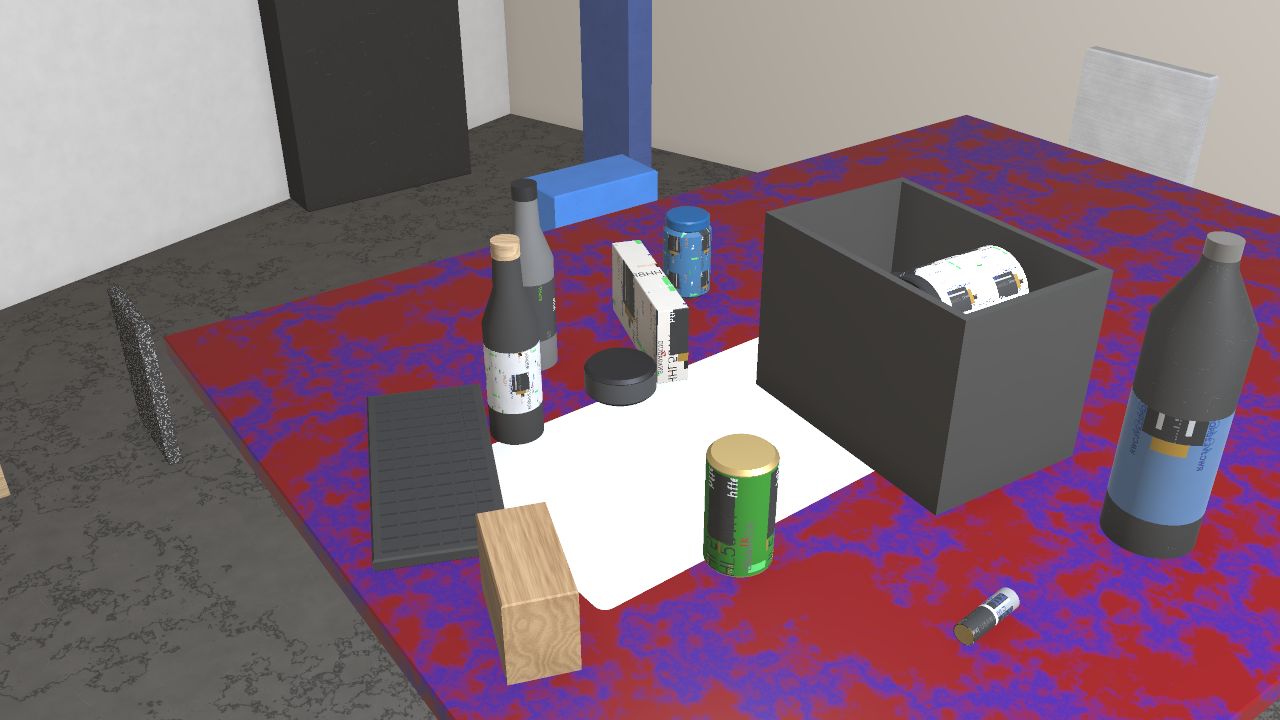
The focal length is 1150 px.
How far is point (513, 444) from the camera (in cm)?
126.3
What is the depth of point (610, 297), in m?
1.574
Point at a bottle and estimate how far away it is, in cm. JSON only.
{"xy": [1181, 406], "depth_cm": 101.5}
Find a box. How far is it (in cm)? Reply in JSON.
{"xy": [650, 309], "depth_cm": 135.6}
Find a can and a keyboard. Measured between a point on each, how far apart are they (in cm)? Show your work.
Can: pixel (740, 505), depth ~ 102.5 cm
Keyboard: pixel (429, 475), depth ~ 118.7 cm
Difference across the image ~ 30.6 cm
Depth difference = 118.7 - 102.5 = 16.2 cm
Distance = sqrt(difference across the image**2 + depth difference**2) = sqrt(30.6**2 + 16.2**2) = 34.6 cm
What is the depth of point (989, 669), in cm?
97.1
